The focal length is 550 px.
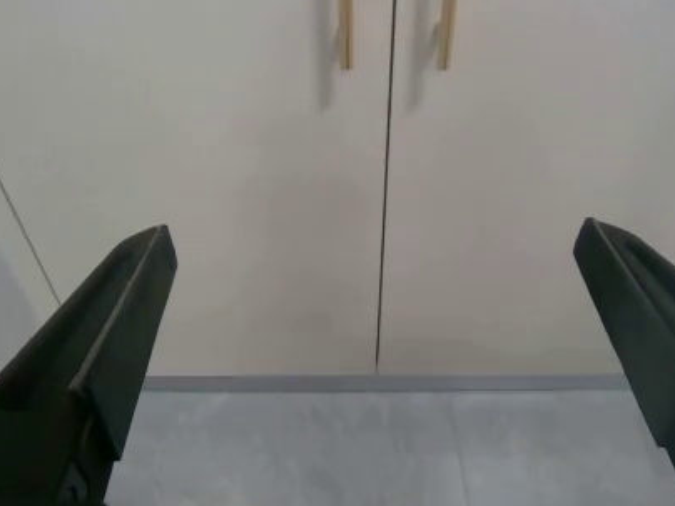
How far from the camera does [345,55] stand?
0.45 m

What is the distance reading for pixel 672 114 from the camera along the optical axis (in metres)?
0.50

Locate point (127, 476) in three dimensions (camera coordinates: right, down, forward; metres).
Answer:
(-0.308, 0.329, 0.775)

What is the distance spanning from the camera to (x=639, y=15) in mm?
446

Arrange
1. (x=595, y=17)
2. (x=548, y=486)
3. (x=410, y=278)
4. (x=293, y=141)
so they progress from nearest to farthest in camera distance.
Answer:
(x=595, y=17) < (x=293, y=141) < (x=410, y=278) < (x=548, y=486)

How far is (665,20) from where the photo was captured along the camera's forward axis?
44.8 cm

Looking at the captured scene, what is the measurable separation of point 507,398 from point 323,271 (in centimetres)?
41.8

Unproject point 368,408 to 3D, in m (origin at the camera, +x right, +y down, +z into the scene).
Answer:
(0.049, 0.247, 0.847)

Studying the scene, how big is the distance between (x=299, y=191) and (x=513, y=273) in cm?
27.3

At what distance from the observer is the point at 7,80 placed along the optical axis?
1.617 feet

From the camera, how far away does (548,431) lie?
816mm

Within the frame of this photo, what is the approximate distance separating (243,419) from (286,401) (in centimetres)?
7.3

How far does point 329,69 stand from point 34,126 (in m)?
0.29

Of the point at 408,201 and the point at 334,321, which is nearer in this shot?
the point at 408,201

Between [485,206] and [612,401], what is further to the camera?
[612,401]

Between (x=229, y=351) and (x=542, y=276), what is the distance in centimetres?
41.7

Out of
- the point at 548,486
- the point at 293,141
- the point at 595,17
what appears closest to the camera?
the point at 595,17

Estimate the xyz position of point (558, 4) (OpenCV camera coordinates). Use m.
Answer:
(0.182, -0.205, 0.443)

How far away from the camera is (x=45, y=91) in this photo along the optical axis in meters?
0.50

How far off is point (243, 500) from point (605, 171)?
2.058 feet

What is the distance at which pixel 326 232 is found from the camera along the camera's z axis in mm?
603

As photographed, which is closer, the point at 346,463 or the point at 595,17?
the point at 595,17

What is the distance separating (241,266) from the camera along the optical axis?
24.99 inches
